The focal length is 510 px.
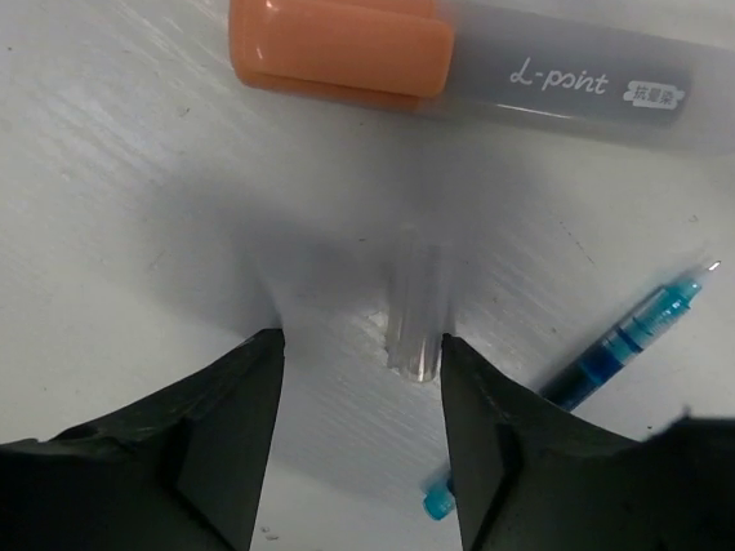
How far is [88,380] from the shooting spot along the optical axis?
0.155m

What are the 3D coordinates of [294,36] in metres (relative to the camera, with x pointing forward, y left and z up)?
(0.100, 0.014, 0.047)

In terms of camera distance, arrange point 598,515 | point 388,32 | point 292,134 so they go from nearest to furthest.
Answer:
point 598,515 < point 388,32 < point 292,134

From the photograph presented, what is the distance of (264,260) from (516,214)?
0.068 m

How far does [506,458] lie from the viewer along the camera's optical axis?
6.9 centimetres

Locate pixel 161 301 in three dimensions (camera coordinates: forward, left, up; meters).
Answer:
(0.143, 0.058, -0.007)

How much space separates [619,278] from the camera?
0.142 metres

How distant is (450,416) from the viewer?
119 mm

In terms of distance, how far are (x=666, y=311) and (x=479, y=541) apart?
3.65 inches

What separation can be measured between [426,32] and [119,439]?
0.293ft

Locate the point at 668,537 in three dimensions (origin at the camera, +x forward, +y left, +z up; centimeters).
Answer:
(3.6, -2.2, -1.9)

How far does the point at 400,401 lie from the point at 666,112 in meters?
0.107

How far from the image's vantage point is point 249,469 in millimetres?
111

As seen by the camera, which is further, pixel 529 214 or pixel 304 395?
pixel 304 395

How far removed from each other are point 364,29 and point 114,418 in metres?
0.084

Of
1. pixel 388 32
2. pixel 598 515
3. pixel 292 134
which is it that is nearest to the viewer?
pixel 598 515

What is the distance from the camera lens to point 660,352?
0.154m

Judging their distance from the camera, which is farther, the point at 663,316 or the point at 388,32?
the point at 663,316

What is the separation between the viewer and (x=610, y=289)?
5.67 inches

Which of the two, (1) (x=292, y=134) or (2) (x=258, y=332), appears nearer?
(1) (x=292, y=134)

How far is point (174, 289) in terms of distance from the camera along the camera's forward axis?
0.465 ft

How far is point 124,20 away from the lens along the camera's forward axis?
0.112 meters

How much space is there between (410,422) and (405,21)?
0.118 meters
